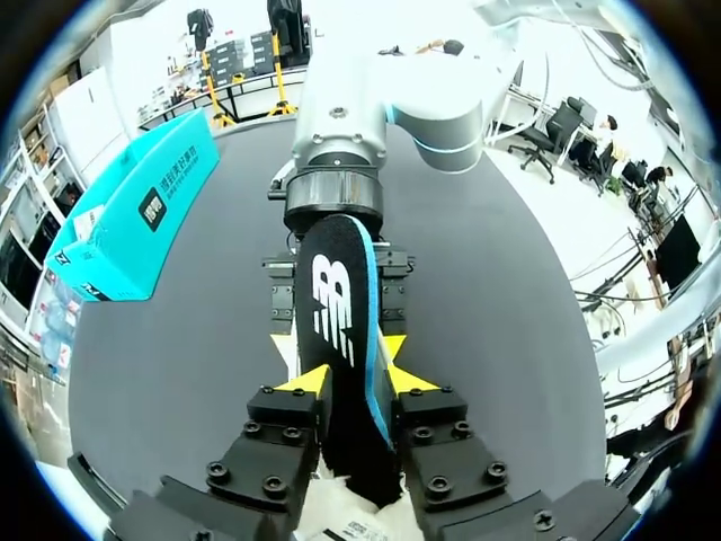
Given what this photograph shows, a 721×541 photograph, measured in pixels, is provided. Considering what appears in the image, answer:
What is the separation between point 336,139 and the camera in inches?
7.11

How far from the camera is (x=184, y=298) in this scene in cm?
27.1

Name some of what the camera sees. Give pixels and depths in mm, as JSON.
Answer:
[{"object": "insole", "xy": [338, 327], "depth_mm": 111}]

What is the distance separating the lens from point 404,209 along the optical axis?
0.362 metres

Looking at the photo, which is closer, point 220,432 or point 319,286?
point 319,286

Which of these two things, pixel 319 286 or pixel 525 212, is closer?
pixel 319 286

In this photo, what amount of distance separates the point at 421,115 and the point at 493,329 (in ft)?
0.847

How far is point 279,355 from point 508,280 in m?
0.315

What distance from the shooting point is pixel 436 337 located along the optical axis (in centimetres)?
25.2

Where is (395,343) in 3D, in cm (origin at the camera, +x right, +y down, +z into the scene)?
(3.2, 5.7, 19.6)

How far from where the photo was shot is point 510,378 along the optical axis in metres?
0.220

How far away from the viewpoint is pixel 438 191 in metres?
0.393

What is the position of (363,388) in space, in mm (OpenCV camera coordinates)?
(2, 51, 100)

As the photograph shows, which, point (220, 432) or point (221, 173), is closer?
point (220, 432)

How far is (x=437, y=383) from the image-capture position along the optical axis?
0.732 feet

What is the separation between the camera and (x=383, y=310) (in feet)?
0.659

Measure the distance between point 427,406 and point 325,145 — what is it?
0.663ft

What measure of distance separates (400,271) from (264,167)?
1.319 ft
